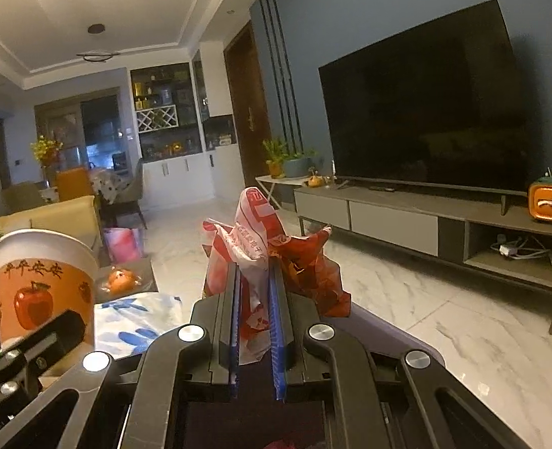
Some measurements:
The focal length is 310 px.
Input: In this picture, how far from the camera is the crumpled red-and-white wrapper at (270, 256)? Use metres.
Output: about 0.129 metres
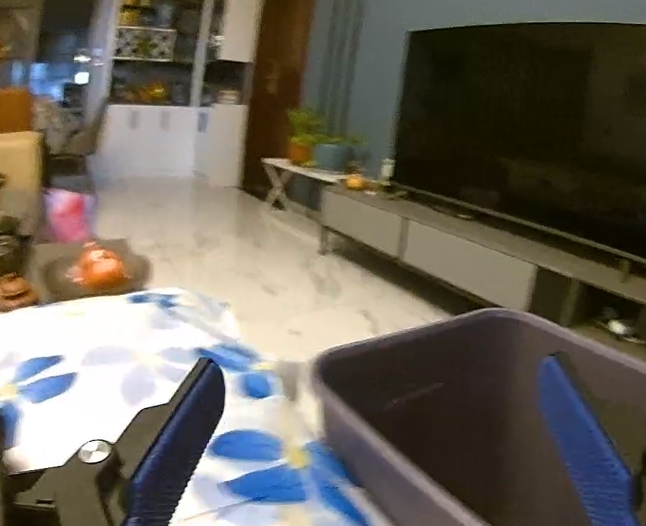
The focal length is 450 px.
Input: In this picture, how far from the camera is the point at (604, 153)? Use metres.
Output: about 1.283 metres
